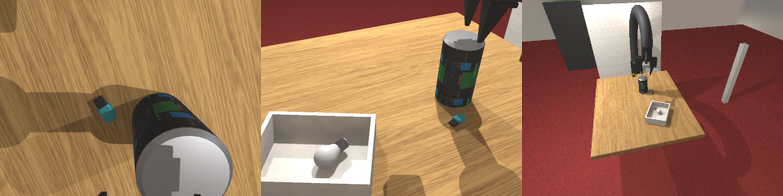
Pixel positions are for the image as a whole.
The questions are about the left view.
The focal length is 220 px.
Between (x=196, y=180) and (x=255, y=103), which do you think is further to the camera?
(x=255, y=103)

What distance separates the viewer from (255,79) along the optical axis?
0.832ft

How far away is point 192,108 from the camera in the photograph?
0.260 m

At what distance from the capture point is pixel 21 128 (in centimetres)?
26.2

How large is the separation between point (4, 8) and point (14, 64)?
0.194ft

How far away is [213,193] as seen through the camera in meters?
0.146

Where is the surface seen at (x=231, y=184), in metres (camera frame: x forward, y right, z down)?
(0.283, 0.131, 0.112)

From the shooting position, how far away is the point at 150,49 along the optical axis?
0.801 feet

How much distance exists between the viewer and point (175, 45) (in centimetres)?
24.4

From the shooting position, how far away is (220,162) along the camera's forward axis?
0.463 ft

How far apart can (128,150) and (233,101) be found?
0.458 ft

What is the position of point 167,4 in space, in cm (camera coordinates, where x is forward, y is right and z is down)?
(23.4, 4.0, -10.1)

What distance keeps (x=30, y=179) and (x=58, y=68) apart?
14.8 cm

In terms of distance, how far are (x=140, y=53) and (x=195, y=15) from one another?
0.073m

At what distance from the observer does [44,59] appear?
0.244 m

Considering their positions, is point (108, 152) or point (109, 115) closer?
point (109, 115)

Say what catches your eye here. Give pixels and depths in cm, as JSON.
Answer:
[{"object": "can", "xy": [177, 151], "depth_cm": 13.9}, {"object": "plug", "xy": [105, 109], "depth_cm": 24.8}]

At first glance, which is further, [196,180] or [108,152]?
[108,152]
